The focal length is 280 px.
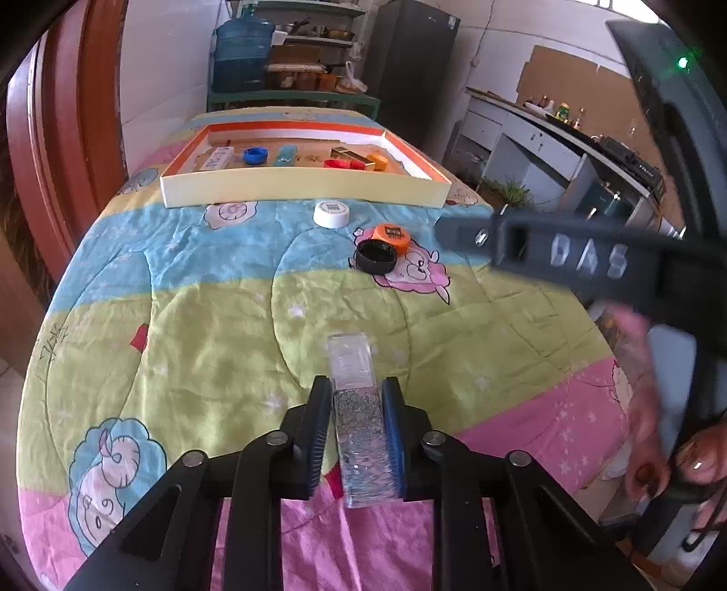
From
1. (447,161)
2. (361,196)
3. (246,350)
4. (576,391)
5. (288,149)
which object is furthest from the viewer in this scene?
(447,161)

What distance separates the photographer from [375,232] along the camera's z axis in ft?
0.700

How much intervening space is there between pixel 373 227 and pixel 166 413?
20.6cm

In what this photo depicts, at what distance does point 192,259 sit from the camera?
0.171 meters

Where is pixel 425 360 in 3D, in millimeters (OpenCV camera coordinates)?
(39, 28, 156)

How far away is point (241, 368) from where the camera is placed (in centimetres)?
13.1

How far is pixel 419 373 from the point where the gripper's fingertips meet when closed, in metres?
0.039

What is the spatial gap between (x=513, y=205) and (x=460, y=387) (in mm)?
1454

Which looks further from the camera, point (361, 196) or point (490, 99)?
point (490, 99)

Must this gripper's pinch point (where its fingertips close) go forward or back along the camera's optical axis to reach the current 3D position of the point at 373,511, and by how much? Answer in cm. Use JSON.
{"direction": "back", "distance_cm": 3.3}

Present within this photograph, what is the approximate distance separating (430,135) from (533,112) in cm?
154.8

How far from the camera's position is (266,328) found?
150 millimetres

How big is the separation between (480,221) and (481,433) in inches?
4.21

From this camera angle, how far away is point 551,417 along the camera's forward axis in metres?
0.142

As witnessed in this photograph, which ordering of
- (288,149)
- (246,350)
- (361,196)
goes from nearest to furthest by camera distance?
(246,350) < (361,196) < (288,149)

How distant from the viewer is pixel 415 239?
0.774 ft

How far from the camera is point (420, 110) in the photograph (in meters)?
1.964

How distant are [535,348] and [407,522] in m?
0.154

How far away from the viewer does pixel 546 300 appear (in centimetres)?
22.6

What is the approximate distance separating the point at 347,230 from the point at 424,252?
0.067 meters

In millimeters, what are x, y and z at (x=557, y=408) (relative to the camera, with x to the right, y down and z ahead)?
(135, 66, 147)

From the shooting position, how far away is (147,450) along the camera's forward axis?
9.0 cm

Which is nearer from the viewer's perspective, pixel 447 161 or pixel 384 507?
pixel 384 507

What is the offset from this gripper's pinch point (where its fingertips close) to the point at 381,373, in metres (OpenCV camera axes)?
(0.013, -0.003, 0.014)

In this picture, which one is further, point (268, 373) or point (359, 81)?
point (359, 81)

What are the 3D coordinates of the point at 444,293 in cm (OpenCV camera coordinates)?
(6.3, -1.3, 19.7)

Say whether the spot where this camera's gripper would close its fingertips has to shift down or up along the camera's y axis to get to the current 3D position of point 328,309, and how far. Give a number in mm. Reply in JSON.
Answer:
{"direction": "up", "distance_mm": 36}
